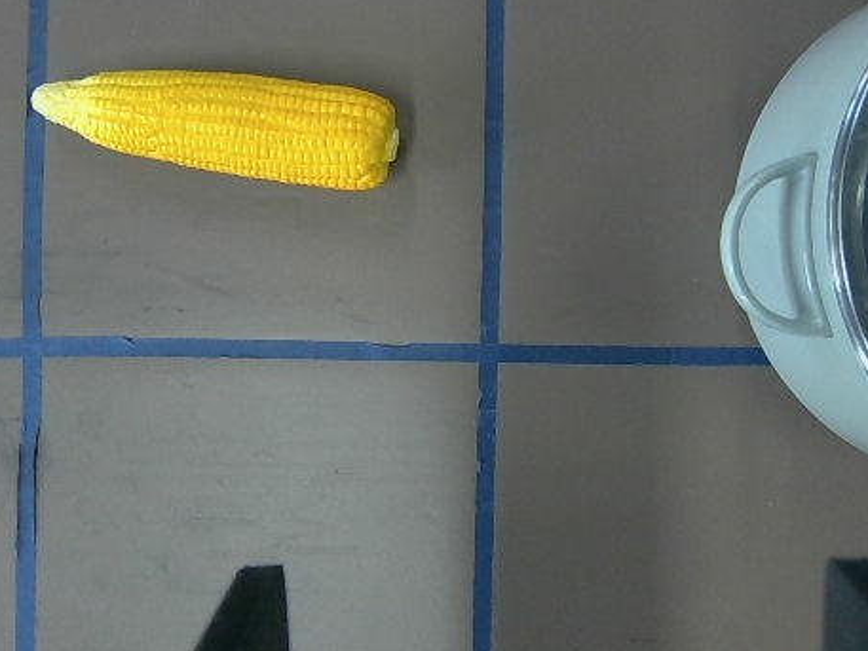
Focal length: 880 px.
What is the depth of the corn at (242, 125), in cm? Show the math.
Actual span ~ 18.2 cm
Edges: (32, 99), (396, 144)
Span in the image = sqrt((396 - 32)**2 + (144 - 99)**2) = 367 px
Distance = focal length * actual span / span in the image = 880 * 18.2 / 367 = 43.6 cm
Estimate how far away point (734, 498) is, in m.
0.465
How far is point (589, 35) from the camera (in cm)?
46.3
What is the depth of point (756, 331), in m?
0.429
